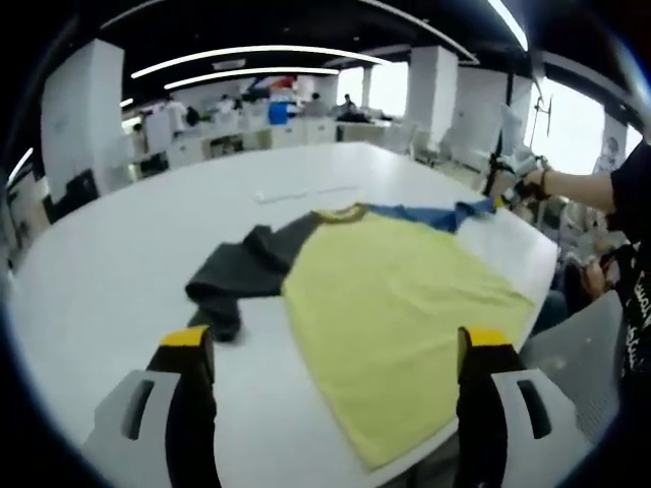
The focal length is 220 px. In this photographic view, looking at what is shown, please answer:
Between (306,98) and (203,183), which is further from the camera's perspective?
(306,98)

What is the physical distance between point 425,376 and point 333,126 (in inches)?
100.85

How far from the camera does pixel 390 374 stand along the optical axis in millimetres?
199

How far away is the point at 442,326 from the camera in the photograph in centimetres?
24.6

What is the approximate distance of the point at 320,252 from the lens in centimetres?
36.8

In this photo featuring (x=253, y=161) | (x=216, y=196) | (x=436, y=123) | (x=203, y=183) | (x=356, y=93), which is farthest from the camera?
(x=356, y=93)

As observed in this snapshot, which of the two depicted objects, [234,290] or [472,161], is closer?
[234,290]

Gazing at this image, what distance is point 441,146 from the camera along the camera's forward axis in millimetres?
2945

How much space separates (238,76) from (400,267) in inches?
261.73

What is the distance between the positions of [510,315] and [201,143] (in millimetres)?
2561

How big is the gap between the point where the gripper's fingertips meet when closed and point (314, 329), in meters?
0.137

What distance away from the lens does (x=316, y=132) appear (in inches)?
87.65

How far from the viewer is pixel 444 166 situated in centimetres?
347.5

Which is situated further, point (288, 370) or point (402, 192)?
point (402, 192)

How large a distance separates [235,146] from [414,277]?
15.429ft

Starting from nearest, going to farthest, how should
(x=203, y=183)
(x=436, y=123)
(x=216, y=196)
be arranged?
1. (x=216, y=196)
2. (x=203, y=183)
3. (x=436, y=123)

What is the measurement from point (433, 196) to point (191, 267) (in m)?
0.638

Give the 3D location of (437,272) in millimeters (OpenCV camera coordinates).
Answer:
(174, 52, 330)

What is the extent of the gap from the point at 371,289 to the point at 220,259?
25.0 centimetres

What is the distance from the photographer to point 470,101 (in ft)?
9.695

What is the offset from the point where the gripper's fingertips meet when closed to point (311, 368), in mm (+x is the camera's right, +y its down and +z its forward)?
(-21, 87, 82)

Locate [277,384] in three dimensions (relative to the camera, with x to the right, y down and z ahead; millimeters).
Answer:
(-60, 151, 188)

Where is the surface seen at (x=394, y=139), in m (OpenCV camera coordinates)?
(0.746, -1.263, 2.393)

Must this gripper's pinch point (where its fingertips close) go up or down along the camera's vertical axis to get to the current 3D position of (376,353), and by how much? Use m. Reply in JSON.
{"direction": "down", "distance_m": 0.077}

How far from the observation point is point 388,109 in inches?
176.36

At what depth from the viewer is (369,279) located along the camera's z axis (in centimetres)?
32.1

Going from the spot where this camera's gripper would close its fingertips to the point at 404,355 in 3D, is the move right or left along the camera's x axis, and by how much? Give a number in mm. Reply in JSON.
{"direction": "right", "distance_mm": 84}
